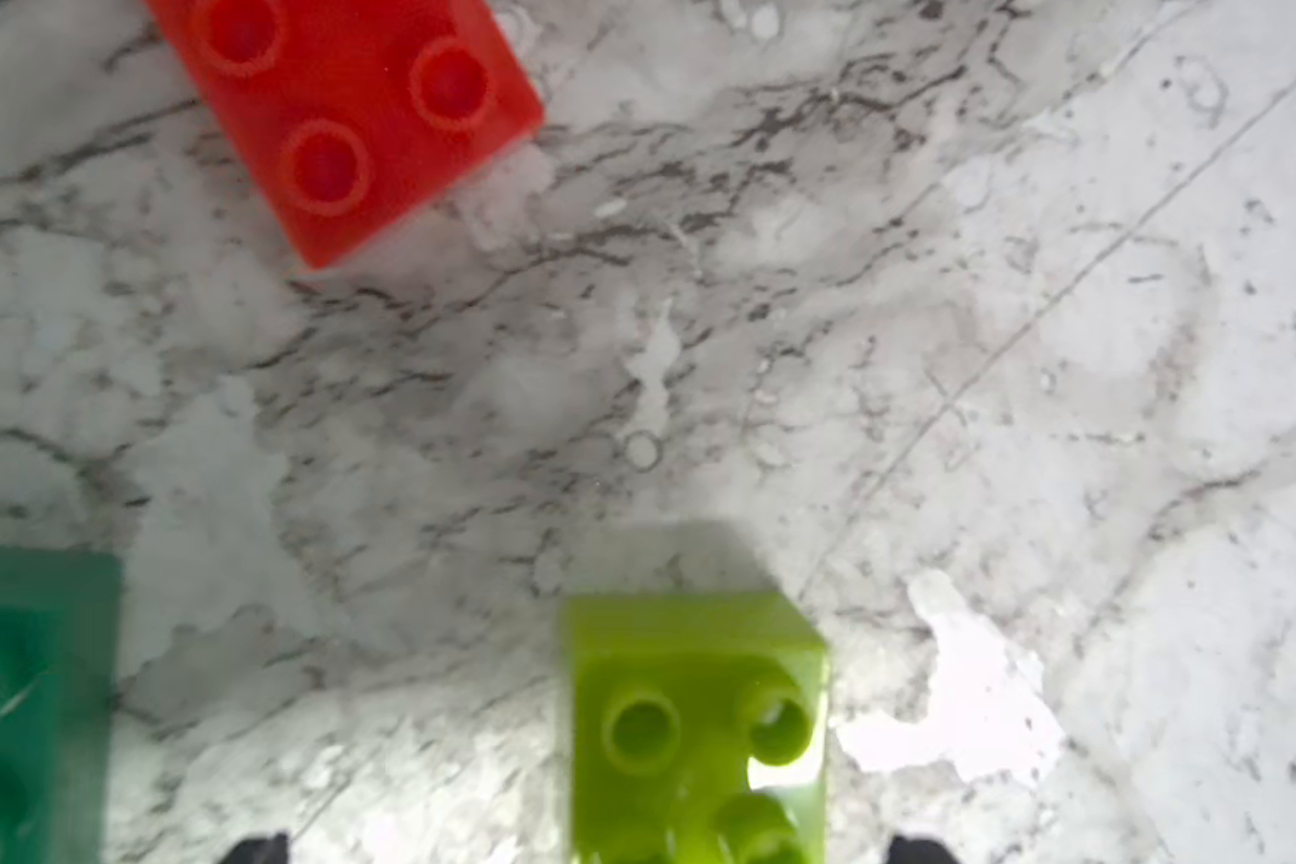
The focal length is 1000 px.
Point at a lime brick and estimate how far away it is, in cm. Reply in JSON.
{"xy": [693, 673], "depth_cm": 11.2}
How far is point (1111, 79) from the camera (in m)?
0.13
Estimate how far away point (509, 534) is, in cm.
12.7
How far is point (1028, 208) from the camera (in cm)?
13.1
